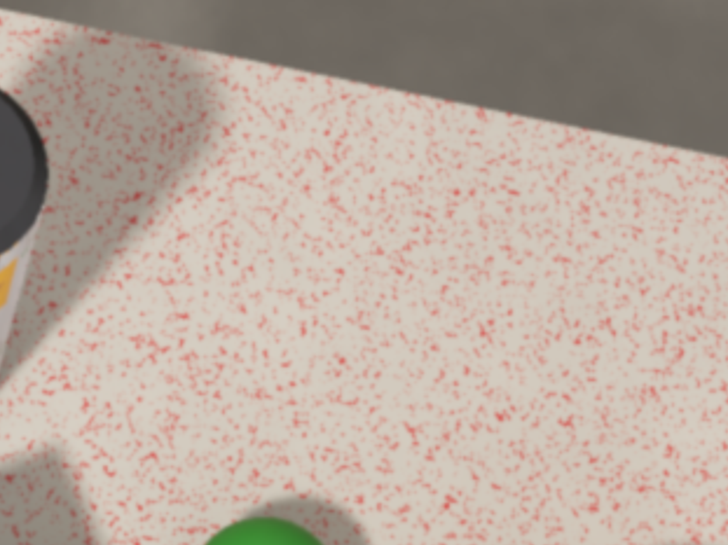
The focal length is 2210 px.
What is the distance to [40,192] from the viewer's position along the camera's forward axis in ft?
1.700

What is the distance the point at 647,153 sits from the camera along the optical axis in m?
0.719

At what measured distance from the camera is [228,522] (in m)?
0.637

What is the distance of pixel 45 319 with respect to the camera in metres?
0.647
